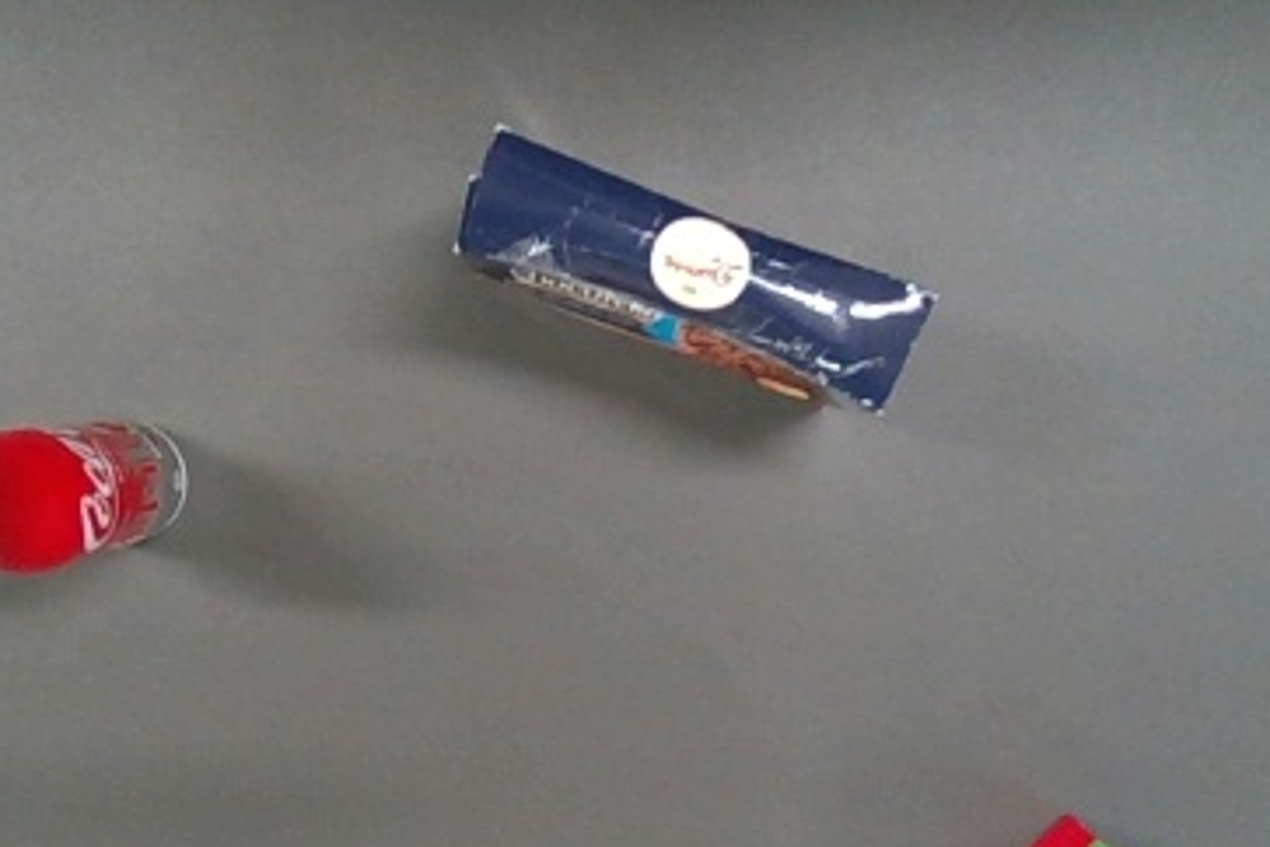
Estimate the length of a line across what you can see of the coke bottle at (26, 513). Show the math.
True span ~ 5.1 cm
Edges: (22, 428), (29, 571)
Apparent span = sqrt((29 - 22)**2 + (571 - 428)**2) = 143 px
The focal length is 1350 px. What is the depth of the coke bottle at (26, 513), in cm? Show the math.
Depth = focal length * true span / apparent span = 1350 * 5.1 / 143 = 48.1 cm
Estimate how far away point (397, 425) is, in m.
0.574
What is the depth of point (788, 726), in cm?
58.5
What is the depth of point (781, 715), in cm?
58.4
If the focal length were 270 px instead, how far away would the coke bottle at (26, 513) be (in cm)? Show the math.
Depth = focal length * true span / apparent span = 270 * 5.1 / 143 = 9.6 cm
